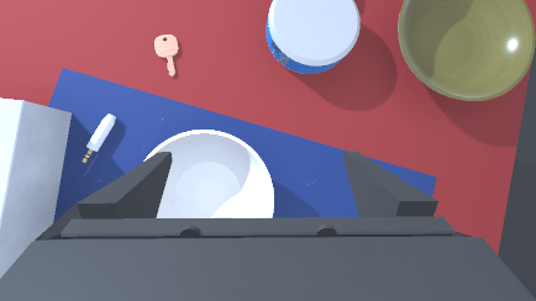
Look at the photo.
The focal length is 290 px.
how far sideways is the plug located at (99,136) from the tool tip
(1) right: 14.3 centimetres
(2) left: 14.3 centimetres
(2) left: 14.3 centimetres
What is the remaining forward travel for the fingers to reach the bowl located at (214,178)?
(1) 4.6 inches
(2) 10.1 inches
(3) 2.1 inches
(1) 4.6 inches
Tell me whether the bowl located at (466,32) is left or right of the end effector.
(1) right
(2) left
(1) right
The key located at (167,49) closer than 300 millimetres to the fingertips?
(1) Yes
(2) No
(1) Yes
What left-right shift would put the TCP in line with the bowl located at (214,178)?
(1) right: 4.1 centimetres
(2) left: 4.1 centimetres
(2) left: 4.1 centimetres
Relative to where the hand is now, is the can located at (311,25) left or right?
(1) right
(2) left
(1) right
